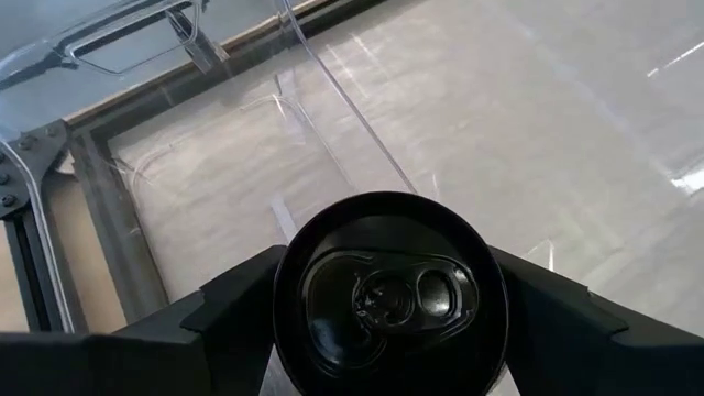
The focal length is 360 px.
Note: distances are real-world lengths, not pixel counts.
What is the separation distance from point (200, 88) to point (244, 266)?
0.870 feet

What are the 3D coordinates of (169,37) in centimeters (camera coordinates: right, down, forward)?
(-15.2, -13.5, 29.2)

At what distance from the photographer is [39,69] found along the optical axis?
0.283m

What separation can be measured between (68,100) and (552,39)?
16.07 inches

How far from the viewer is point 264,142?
0.288 meters

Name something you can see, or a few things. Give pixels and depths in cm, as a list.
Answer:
- soda can (391, 290): 8.6 cm

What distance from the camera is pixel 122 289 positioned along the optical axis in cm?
23.9

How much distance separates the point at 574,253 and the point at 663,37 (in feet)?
0.708

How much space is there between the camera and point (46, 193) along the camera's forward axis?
26.3 centimetres

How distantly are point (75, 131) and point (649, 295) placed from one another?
1.423ft

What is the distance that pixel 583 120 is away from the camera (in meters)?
0.280

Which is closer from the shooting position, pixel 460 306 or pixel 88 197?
pixel 460 306

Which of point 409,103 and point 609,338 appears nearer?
point 609,338

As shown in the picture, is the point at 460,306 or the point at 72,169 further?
the point at 72,169

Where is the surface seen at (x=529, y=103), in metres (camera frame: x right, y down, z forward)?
(0.142, -0.079, 0.288)

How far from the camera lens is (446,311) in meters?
0.084

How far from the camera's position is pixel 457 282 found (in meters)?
0.086

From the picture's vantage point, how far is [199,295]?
71mm
